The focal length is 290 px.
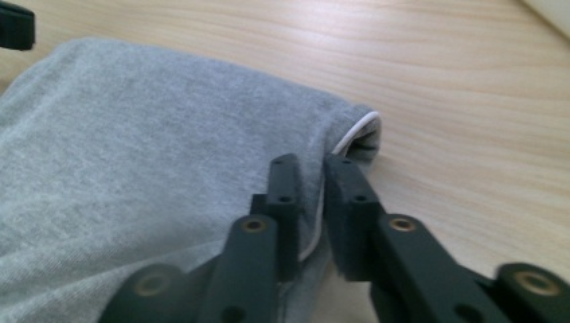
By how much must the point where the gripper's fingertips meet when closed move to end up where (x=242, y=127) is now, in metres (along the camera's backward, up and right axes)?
(-0.004, 0.020, -0.025)

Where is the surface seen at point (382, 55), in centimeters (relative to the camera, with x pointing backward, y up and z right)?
(-17.2, 6.2, 5.8)

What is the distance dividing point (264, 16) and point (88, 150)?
6.09 inches

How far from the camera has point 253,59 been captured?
193 millimetres

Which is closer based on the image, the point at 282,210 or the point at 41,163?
the point at 282,210

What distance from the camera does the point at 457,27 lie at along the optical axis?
6.78 inches

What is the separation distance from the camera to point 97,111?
141mm

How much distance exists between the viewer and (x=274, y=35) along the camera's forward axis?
20.2cm

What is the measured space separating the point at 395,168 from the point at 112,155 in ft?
0.40

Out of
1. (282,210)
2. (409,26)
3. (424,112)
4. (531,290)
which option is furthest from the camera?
(409,26)

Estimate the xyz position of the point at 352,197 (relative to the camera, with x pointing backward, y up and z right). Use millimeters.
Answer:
(-74, -9, 17)

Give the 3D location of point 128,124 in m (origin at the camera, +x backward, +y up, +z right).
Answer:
(-0.130, 0.016, -0.070)

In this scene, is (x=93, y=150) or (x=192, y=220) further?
(x=93, y=150)

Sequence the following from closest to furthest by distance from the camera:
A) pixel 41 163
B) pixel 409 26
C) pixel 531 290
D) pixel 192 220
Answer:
pixel 531 290 < pixel 192 220 < pixel 41 163 < pixel 409 26

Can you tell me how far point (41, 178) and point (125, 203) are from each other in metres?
0.05

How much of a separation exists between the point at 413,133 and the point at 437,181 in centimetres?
2.6

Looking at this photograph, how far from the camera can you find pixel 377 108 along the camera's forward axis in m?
0.15

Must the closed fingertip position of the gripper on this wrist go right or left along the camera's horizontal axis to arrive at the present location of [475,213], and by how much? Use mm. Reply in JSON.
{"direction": "right", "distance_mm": 67}

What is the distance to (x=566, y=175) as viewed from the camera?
0.379ft

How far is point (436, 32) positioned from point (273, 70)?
100 mm

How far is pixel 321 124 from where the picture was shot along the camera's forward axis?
0.11m

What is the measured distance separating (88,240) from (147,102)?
67 millimetres

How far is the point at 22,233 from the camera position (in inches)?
3.79

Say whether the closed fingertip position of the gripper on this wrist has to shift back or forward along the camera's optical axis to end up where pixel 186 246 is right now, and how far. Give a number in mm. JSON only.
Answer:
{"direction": "back", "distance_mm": 19}

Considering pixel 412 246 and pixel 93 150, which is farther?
pixel 93 150

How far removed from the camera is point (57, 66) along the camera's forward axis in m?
0.17

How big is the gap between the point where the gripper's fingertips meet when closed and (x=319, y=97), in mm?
32
